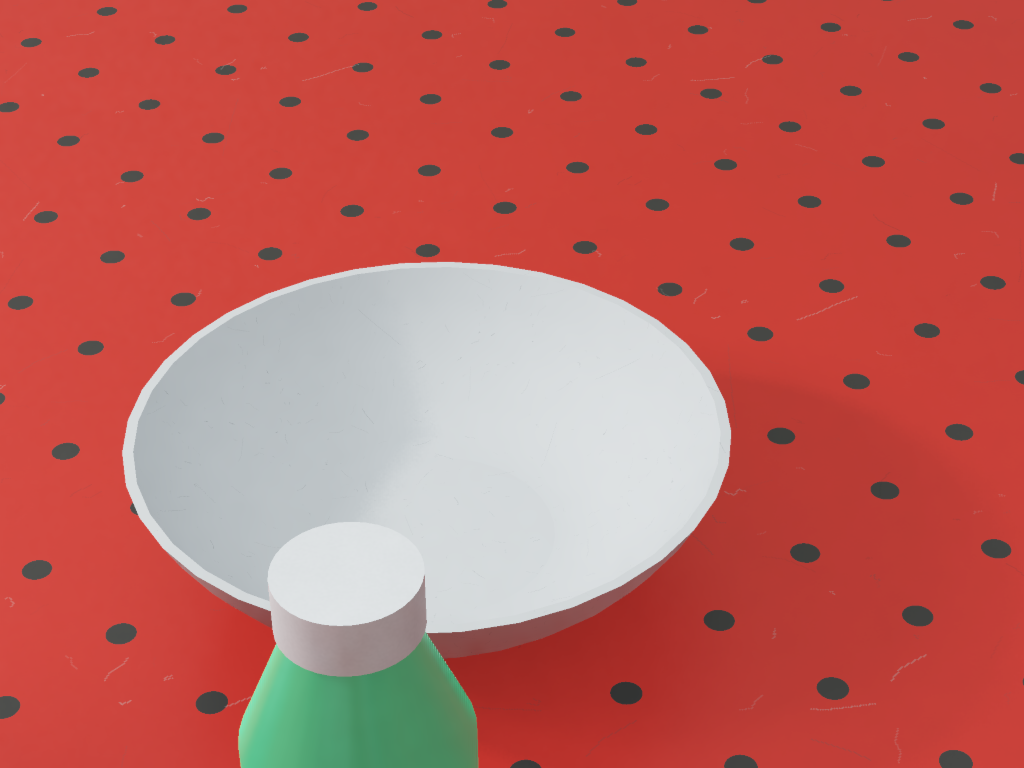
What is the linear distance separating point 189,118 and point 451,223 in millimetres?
133

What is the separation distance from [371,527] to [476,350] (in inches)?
10.12

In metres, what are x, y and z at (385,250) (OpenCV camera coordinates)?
(-0.045, -0.048, 0.756)

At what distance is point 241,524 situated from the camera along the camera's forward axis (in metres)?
0.617

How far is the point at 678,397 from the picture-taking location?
2.054 feet

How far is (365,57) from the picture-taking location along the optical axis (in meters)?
0.876

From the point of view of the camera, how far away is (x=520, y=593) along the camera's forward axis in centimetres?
60.1

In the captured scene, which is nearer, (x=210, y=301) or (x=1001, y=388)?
(x=1001, y=388)

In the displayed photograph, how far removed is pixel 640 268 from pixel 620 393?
11.0 centimetres

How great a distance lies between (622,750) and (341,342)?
6.85 inches

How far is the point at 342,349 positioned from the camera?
0.663m

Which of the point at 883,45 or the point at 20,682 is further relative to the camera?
the point at 883,45

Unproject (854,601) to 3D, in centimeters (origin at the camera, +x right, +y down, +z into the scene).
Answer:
(9.8, 6.2, 60.3)

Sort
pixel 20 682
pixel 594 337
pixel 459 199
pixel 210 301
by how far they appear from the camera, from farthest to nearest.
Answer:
pixel 459 199, pixel 210 301, pixel 594 337, pixel 20 682

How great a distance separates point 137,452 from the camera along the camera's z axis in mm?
594

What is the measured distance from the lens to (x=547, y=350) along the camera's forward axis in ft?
2.168

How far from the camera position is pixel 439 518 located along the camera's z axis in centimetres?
62.9
